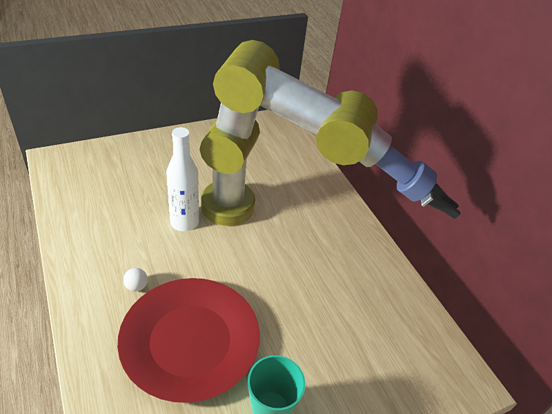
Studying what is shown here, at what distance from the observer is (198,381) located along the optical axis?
82.0 cm

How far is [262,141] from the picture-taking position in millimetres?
1297

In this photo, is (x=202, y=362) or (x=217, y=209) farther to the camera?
(x=217, y=209)

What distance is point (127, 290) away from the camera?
94.0cm

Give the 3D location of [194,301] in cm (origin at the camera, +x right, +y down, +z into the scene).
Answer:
(-14.9, 17.3, 92.8)

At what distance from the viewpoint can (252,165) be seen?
1.224 m

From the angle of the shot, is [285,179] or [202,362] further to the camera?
[285,179]

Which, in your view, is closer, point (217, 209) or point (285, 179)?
point (217, 209)

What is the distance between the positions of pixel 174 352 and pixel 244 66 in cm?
48.8

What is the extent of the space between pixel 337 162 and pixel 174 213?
35.7cm

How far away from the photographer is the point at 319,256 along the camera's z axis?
1.042m

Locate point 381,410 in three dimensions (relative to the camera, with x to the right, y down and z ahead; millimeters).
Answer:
(171, 329, 824)

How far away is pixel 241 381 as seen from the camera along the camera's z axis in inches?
32.92

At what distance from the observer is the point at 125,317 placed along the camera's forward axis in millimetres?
877

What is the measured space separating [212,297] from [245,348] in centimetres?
12.1

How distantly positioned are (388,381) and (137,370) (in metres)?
0.416

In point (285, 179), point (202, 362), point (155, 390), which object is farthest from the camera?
point (285, 179)

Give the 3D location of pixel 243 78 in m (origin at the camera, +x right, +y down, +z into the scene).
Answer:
(-0.053, -0.209, 0.829)

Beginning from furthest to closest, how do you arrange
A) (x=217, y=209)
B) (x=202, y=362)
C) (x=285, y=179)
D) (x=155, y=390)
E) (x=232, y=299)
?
(x=285, y=179) > (x=217, y=209) > (x=232, y=299) > (x=202, y=362) > (x=155, y=390)

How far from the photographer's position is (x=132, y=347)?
2.776 ft

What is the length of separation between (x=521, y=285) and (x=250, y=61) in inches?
25.01

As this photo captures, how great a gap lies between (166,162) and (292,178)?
0.987 feet

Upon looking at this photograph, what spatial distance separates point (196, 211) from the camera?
1041 mm
